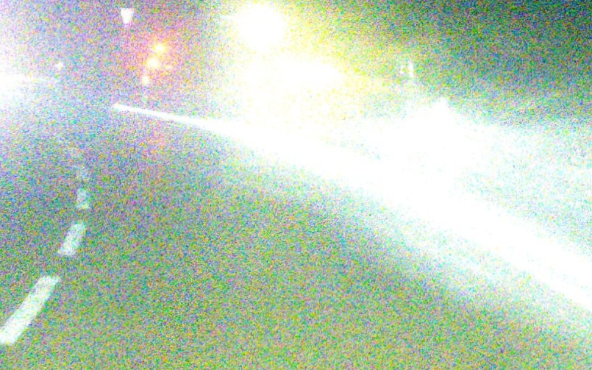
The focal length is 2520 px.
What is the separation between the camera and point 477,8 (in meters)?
51.4

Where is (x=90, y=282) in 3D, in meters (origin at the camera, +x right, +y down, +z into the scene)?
(-1.40, 0.66, 17.28)

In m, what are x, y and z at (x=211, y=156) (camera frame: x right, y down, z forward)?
(-1.73, -0.58, 51.74)

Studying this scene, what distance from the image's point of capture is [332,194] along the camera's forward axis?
51.8 meters

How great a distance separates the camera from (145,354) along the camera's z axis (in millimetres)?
13611

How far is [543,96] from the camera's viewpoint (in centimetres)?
4445

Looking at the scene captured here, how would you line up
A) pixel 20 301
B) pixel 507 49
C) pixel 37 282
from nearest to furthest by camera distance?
pixel 20 301
pixel 37 282
pixel 507 49

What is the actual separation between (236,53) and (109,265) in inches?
1531

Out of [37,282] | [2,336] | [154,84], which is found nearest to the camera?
[2,336]

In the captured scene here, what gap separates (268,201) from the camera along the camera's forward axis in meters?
51.7

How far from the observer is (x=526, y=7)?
4796cm

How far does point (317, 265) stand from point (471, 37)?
5.62m

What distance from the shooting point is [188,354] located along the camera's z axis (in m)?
13.4

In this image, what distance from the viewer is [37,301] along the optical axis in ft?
53.3

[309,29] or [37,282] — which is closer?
[37,282]

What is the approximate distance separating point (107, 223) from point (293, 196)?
28.5 m

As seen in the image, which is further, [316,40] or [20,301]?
[316,40]

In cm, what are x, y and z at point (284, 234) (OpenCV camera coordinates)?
(-22, 100, 5170)

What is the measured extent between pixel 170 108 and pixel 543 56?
15.2 meters

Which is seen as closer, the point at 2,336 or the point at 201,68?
the point at 2,336

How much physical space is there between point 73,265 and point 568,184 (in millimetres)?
13403

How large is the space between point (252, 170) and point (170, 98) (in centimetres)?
629

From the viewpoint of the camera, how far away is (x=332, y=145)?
5181 centimetres
